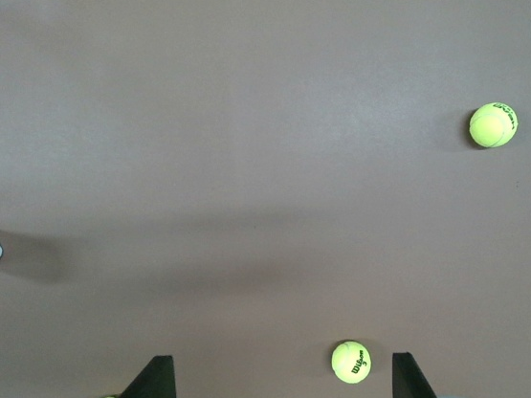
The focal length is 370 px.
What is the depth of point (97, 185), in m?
0.628
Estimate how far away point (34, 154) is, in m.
0.620
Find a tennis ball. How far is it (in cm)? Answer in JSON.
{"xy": [494, 122], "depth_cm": 54.1}
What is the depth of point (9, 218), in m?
0.641
